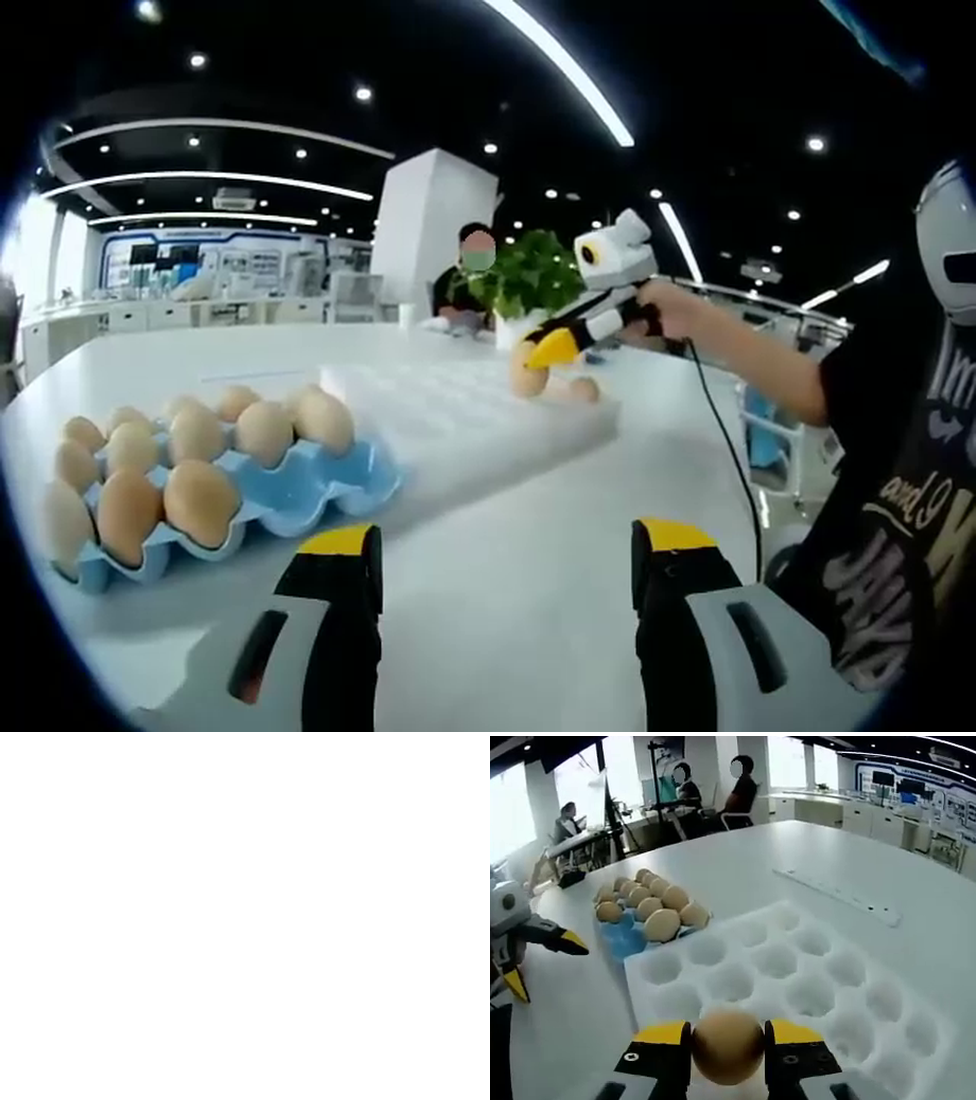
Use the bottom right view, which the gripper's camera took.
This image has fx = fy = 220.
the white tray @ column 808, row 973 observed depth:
20.5 centimetres
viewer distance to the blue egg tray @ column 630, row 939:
27.5 centimetres
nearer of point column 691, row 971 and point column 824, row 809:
point column 691, row 971
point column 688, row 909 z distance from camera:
29.2 centimetres
